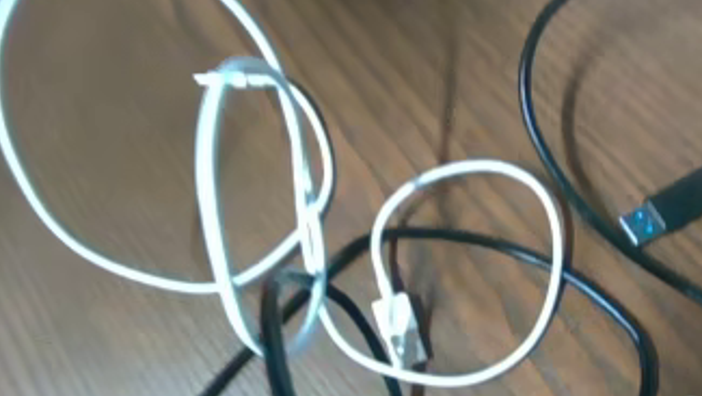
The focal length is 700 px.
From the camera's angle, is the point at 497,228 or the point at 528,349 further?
the point at 497,228

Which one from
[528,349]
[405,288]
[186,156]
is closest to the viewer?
[528,349]

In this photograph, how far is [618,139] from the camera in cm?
27.1

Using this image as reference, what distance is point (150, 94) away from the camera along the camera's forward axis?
1.099 feet

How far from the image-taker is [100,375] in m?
0.285

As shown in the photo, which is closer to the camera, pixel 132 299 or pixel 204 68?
pixel 132 299

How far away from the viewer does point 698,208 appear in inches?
9.82

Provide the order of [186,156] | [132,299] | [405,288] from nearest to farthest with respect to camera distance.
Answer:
[405,288] → [132,299] → [186,156]

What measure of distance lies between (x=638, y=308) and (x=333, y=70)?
0.533ft

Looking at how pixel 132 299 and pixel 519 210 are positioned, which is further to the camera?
pixel 132 299

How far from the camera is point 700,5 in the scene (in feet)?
0.933

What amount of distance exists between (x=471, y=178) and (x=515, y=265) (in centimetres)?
4.0

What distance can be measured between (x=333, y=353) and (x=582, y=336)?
0.302 feet

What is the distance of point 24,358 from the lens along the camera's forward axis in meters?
0.297

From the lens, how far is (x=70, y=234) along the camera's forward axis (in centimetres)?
31.5

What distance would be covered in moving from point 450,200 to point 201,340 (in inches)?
4.47

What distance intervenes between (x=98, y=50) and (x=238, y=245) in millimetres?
134

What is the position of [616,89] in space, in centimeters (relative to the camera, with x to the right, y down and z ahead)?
(10.7, -4.3, 27.9)

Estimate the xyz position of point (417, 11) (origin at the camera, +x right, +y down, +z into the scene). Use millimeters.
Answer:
(30, -83, 317)

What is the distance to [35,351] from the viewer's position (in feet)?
0.974

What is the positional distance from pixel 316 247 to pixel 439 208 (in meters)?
0.051

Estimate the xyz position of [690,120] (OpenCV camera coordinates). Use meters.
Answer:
(0.132, -0.030, 0.267)

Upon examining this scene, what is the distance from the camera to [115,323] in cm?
29.3
